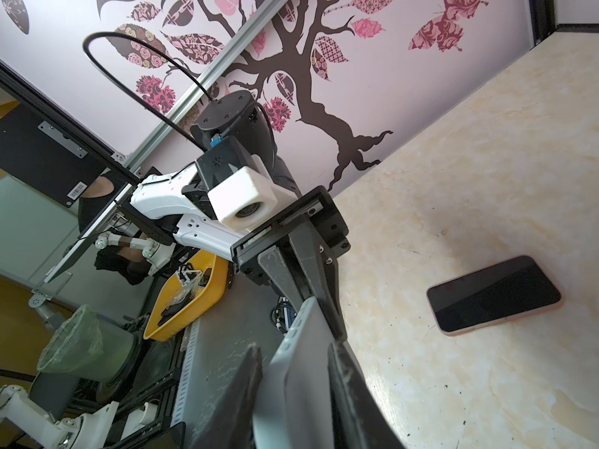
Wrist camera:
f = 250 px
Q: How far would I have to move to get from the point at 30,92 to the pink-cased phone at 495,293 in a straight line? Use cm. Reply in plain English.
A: About 96.0 cm.
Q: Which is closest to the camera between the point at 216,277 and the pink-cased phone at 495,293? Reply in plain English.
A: The pink-cased phone at 495,293.
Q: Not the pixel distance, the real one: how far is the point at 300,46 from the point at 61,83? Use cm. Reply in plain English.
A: The distance is about 55.3 cm.
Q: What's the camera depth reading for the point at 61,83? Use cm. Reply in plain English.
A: Maybe 55.0 cm.
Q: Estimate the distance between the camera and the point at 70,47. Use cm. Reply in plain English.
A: It's roughly 51.8 cm from the lens.
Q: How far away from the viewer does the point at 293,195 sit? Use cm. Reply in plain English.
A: Around 21.6 cm.
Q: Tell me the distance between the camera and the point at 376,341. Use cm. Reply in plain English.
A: About 43.7 cm.
